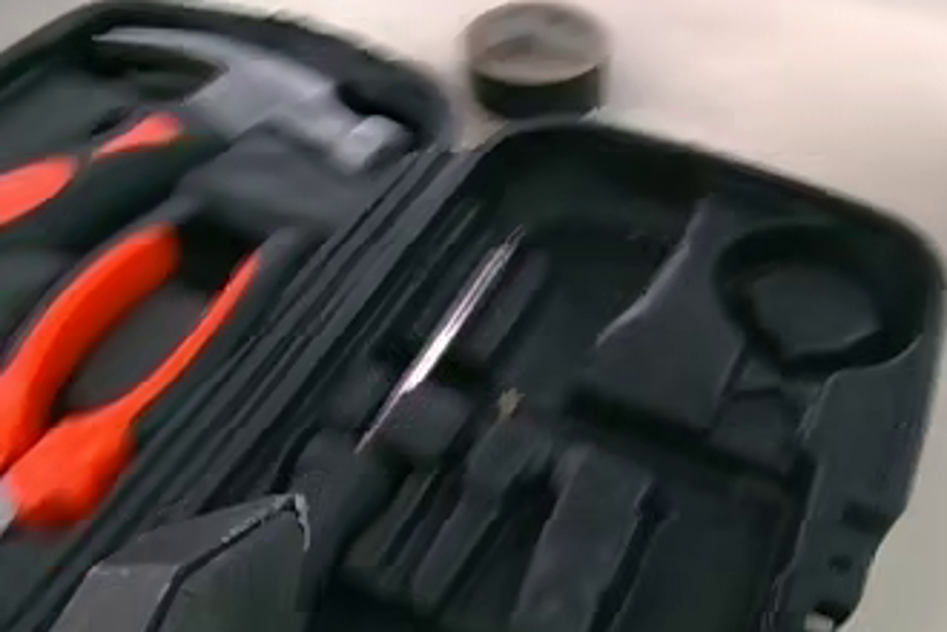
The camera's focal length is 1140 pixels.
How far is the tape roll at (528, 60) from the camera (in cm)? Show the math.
Physical size ≈ 4.8 cm
Edges: (466, 60), (606, 60)
Size in pixels = 606 - 466 = 140 px
Distance from the camera = focal length * physical size / size in pixels = 1140 * 4.8 / 140 = 39.1 cm
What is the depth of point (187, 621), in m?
0.075
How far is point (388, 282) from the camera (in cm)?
29.0
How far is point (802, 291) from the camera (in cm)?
30.8
